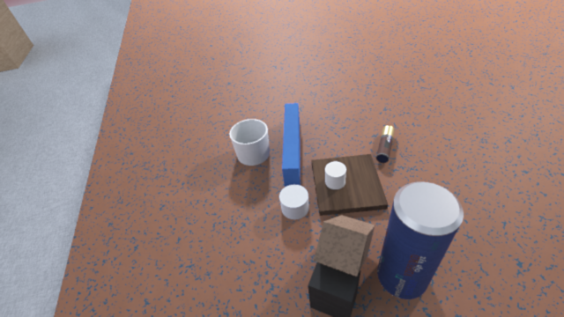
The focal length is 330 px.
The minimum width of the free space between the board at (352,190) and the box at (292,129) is 17 mm.
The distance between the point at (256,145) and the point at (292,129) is 62 mm.
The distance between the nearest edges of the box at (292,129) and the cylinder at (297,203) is 18 mm.
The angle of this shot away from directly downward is 45°.
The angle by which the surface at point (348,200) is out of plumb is 90°.
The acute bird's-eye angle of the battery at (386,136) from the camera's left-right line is 70°.
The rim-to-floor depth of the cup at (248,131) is 40 mm.
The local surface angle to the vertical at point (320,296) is 0°.
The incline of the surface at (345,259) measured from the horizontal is 39°.
